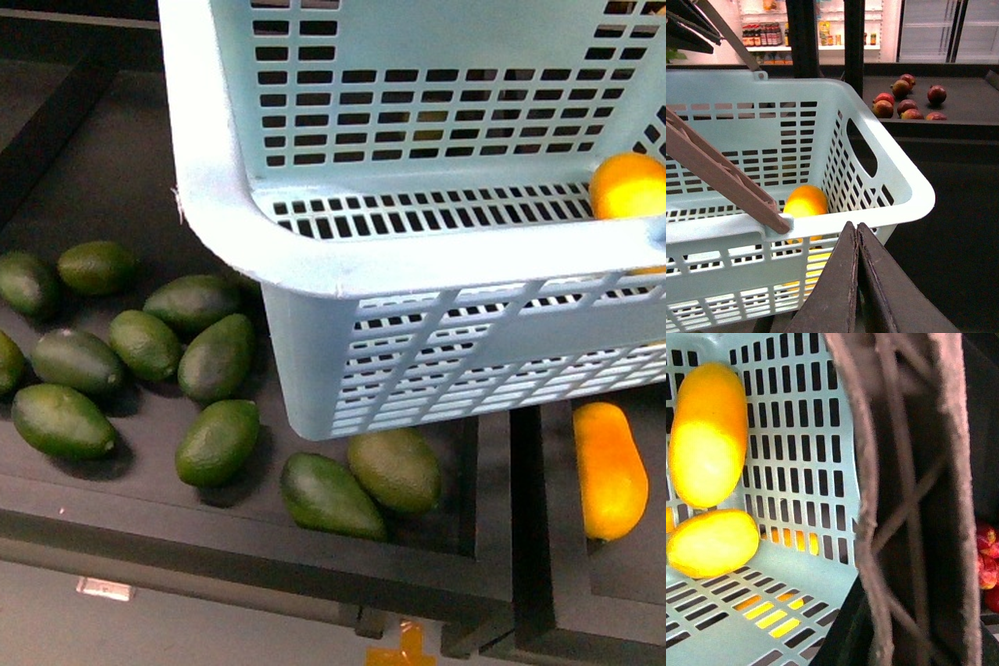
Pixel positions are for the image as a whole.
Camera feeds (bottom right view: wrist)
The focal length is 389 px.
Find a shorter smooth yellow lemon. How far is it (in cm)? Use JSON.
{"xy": [713, 543], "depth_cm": 30.1}
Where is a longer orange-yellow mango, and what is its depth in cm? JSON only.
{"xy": [708, 433], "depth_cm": 27.5}
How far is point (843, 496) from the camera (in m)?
0.281
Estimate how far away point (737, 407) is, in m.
0.295
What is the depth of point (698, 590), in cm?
29.6
